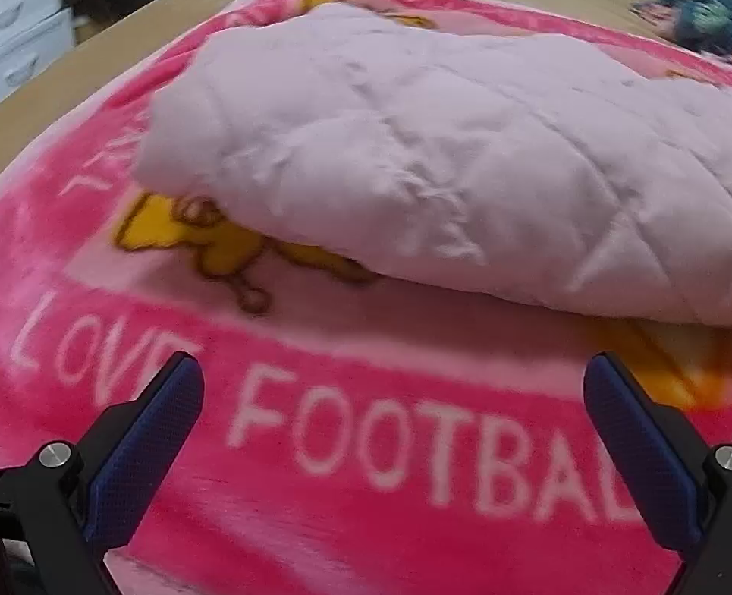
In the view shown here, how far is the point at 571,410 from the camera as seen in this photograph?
22.1 cm

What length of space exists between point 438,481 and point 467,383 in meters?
0.056

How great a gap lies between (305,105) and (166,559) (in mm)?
230

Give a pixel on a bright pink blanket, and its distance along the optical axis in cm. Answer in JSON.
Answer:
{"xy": [377, 469], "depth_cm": 19.9}

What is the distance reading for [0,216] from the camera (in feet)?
0.952

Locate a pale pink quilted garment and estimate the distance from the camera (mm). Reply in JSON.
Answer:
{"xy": [513, 173], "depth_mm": 209}

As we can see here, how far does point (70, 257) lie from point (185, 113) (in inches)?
5.50

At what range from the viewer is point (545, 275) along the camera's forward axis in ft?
0.727

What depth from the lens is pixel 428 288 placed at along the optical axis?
10.71 inches

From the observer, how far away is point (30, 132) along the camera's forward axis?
1.307ft

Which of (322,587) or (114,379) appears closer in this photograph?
(322,587)

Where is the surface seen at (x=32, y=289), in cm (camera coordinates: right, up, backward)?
(-21.6, -0.3, -24.7)

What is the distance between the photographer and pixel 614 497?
187mm

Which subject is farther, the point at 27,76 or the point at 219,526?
the point at 27,76

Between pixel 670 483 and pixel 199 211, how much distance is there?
317 mm

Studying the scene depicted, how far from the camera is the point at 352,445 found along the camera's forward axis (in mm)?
207

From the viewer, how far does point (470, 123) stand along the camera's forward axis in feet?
0.728

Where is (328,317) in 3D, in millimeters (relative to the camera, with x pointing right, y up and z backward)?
(-20, -11, -257)

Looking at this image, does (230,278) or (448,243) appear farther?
(230,278)
